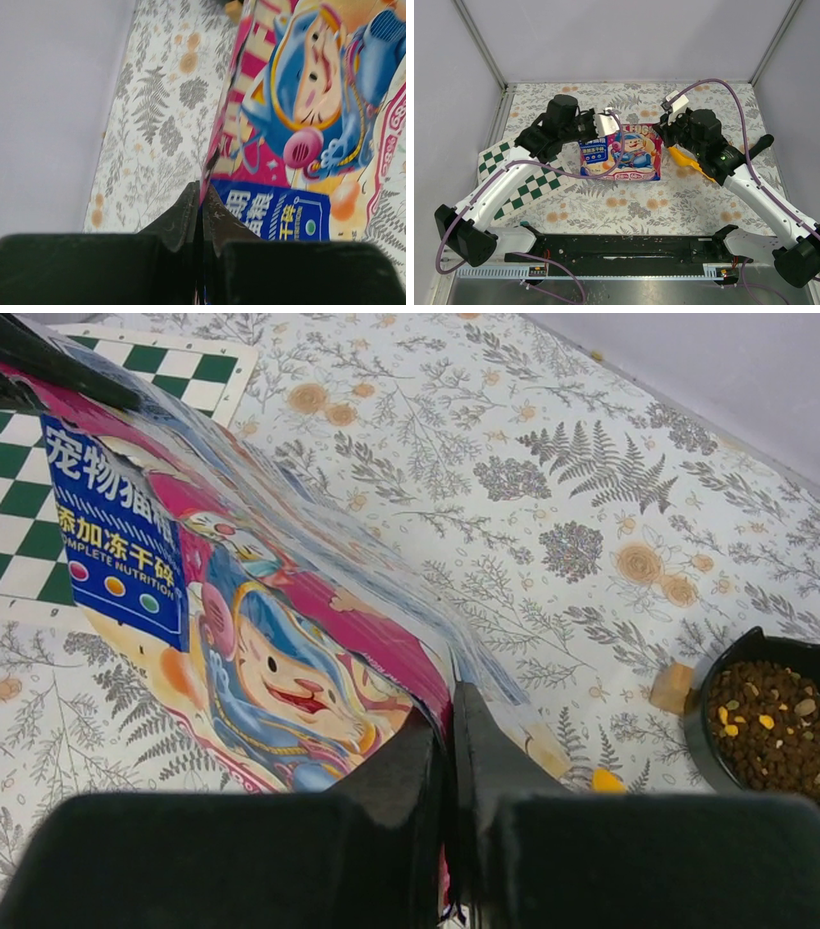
Question: Checking: how far is the small tan cube near [673, 688] from my camera right now (mm)? Format: JSON
Answer: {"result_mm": 387}

Question: Is the surface at [214, 381] more in the foreground than the surface at [565, 633]? Format: JSON
Answer: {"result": false}

Question: depth from camera for the surface at [695, 591]
Report lengths in mm. Format: JSON
Answer: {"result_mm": 459}

Question: how far apart the surface at [695, 591] and the small tan cube near [673, 688]
Report lengths in mm. Format: JSON
Answer: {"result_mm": 117}

Question: Is the surface at [613, 669] less than 640 millimetres from the camera? Format: JSON
Answer: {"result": true}

